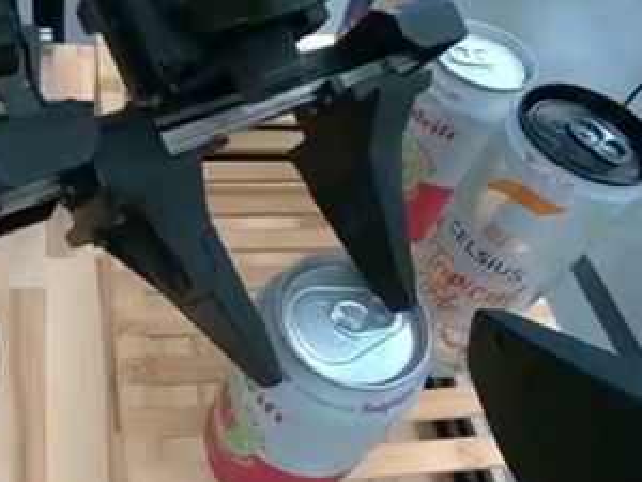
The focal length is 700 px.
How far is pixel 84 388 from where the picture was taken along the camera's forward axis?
1.625 feet

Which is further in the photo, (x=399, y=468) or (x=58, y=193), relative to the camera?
(x=399, y=468)

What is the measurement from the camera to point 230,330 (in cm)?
20.7

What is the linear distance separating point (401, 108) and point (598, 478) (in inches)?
6.61

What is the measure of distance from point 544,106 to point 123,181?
7.27 inches

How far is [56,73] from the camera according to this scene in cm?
67.3

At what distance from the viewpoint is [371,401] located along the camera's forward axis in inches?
9.14

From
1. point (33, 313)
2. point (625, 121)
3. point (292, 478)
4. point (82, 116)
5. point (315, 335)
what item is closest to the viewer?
point (82, 116)

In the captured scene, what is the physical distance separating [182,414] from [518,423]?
0.257 m

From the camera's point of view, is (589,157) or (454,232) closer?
(589,157)

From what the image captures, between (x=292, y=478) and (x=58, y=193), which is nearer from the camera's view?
(x=58, y=193)

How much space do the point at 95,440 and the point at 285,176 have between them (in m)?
0.229

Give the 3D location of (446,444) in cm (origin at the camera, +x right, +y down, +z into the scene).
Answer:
(5.9, 10.1, 36.8)

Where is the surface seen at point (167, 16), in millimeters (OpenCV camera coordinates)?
(-46, -67, 200)

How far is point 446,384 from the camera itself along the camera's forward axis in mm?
392

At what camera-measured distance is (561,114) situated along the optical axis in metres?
0.295

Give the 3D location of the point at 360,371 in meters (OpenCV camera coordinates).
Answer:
(0.011, 0.042, 0.234)

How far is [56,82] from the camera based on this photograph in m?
0.664

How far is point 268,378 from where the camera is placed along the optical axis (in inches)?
8.42

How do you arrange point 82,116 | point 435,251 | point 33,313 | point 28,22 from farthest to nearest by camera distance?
point 28,22, point 33,313, point 435,251, point 82,116

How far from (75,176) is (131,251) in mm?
42

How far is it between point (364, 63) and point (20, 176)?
139mm

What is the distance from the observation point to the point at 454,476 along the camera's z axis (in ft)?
1.194
